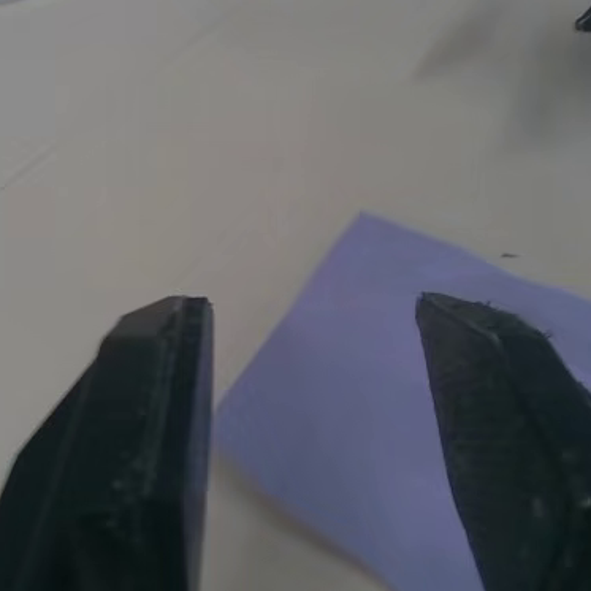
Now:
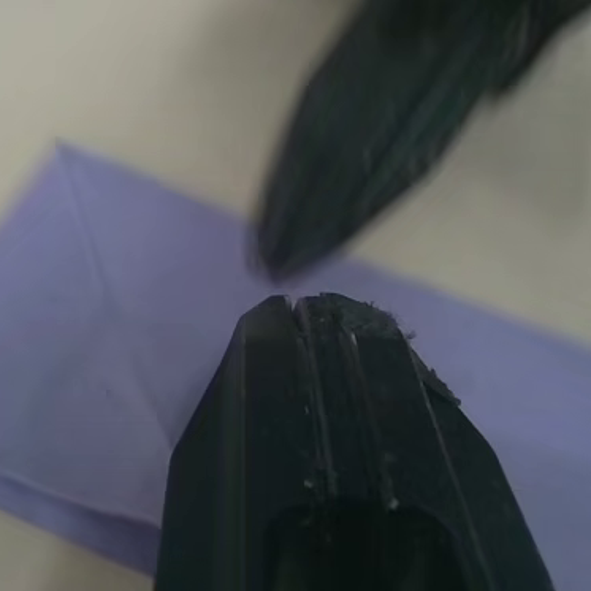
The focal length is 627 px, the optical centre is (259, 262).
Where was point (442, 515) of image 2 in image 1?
on the gripper
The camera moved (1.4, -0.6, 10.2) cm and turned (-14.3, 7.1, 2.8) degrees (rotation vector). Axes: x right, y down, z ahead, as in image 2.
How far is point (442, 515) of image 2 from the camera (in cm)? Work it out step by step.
Match in image 1: it moves with the camera, so can't triangulate
Depth ≈ 5.5 cm
